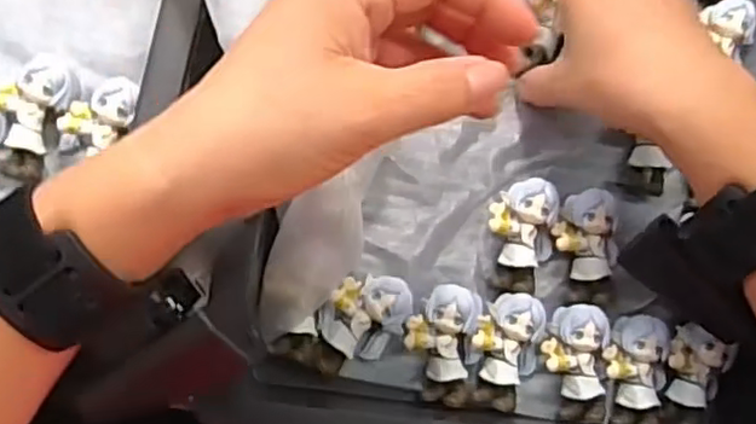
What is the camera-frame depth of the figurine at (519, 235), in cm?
42.1
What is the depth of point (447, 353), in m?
0.382
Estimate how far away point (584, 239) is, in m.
0.414
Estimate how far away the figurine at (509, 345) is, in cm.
41.2
